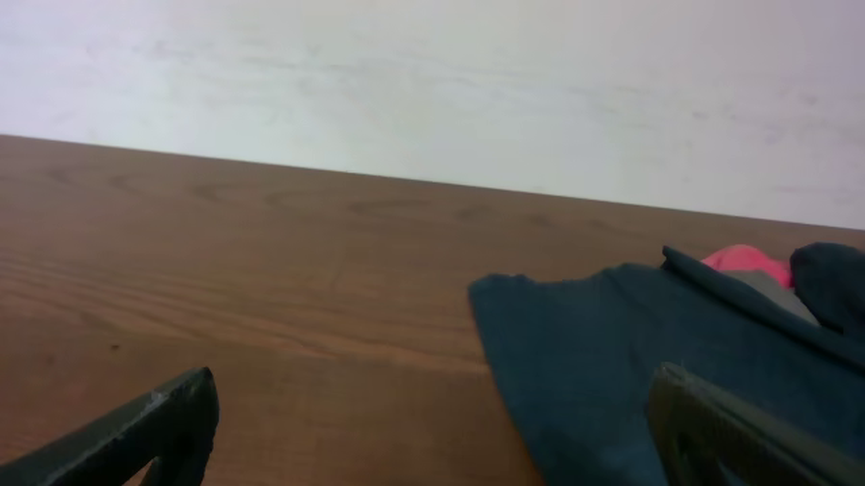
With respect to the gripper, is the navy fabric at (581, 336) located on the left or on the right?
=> Right
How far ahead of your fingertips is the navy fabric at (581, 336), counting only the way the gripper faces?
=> Roughly 212 millimetres
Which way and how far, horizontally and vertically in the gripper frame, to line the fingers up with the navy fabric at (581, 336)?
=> 120 millimetres to the right, 141 millimetres down
